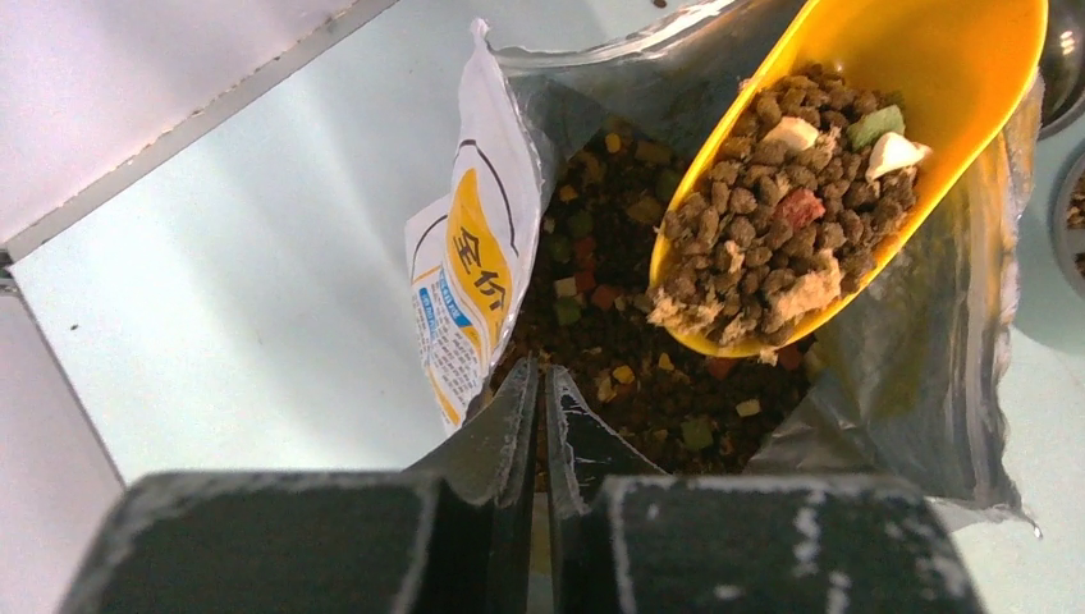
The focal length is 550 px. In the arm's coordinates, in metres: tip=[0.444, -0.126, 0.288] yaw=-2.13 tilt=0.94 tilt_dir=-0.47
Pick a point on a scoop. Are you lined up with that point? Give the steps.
Scoop: pixel (943, 51)
Where the gripper would land if lowered straight down: (583, 350)
Error right in the image ≈ 0.111 m
Error up in the image ≈ 0.086 m
Image right, in the arm's axes = (cos(yaw), sin(yaw)) = (cos(-2.13), sin(-2.13)) = (-0.531, -0.848)
Image up, in the arm's axes = (-sin(yaw), cos(yaw)) = (0.848, -0.531)
Move = error right · image right + error up · image up = 0.111 · (-0.531, -0.848) + 0.086 · (0.848, -0.531) = (0.014, -0.140) m
Goal = tip + move = (0.444, -0.126) + (0.014, -0.140) = (0.458, -0.266) m
Length of the move = √(0.014² + (-0.140)²) = 0.141 m
Lined up (within 0.02 m)? 0.141 ≥ 0.02, so no
